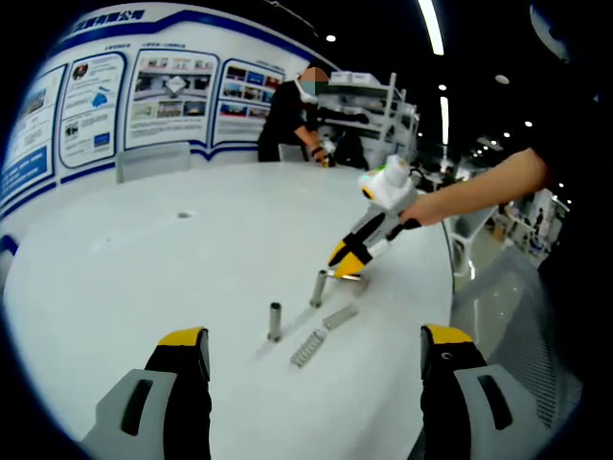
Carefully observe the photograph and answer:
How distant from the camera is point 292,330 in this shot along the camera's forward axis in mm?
232

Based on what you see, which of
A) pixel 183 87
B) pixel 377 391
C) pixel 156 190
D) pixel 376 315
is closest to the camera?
pixel 377 391

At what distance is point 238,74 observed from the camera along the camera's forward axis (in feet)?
5.521

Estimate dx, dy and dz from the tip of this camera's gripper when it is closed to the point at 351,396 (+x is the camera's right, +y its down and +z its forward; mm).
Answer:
(37, 109, 44)

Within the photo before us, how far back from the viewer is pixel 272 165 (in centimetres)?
122.7

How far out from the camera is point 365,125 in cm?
208.4

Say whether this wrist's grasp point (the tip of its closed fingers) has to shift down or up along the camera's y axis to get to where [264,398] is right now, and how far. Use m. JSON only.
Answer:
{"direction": "down", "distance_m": 0.100}

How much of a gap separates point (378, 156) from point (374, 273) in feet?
7.730

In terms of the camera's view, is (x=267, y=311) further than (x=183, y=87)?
No

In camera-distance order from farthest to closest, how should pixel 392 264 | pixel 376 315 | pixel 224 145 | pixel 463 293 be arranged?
pixel 224 145
pixel 392 264
pixel 463 293
pixel 376 315

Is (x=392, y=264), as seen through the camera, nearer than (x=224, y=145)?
Yes

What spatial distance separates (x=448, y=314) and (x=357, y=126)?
2356mm

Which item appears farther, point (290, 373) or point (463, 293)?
point (463, 293)

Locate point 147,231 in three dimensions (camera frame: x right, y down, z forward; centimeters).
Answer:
(-36.9, -0.8, 34.6)

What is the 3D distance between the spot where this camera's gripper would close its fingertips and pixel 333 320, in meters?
0.148

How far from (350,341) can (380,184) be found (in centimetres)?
21.4

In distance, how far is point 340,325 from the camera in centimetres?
24.9

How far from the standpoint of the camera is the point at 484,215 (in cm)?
84.2

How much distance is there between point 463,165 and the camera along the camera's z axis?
3.618 metres

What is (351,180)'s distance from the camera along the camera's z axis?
3.876 ft

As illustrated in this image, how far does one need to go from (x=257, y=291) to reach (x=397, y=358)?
0.706ft

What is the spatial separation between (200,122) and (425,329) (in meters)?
2.383

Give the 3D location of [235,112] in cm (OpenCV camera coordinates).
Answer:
(-89.7, -142.9, 194.8)

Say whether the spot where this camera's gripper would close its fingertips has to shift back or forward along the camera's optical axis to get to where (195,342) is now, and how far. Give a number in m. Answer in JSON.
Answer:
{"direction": "back", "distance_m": 0.037}

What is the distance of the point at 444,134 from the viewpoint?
3.546 meters

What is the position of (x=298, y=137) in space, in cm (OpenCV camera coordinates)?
(-10.4, -74.6, 143.4)

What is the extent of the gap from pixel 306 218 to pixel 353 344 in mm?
372
